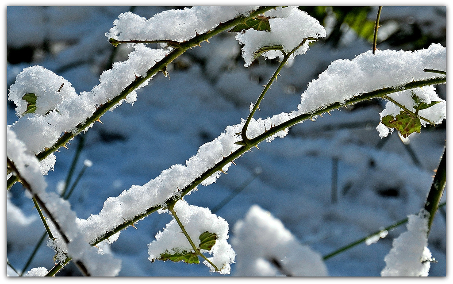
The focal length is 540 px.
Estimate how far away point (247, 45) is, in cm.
42.7
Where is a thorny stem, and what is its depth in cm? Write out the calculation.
Position in the image: (261, 138)
Opposite edges: (93, 242), (443, 76)
Size in pixels = √((443 - 93)² + (242 - 76)²) = 387 px
True size ≈ 29.4 cm
Depth = focal length × true size / size in pixels = 540 × 29.4 / 387 = 41.0 cm
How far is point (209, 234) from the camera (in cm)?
42.9
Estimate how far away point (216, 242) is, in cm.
43.6
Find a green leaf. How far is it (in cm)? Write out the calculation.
Position in the image: (253, 24)
Opposite edges: (228, 31), (268, 21)
Size in pixels = √((268 - 228)² + (31 - 21)²) = 41 px
True size ≈ 3.1 cm
Depth = focal length × true size / size in pixels = 540 × 3.1 / 41 = 40.8 cm
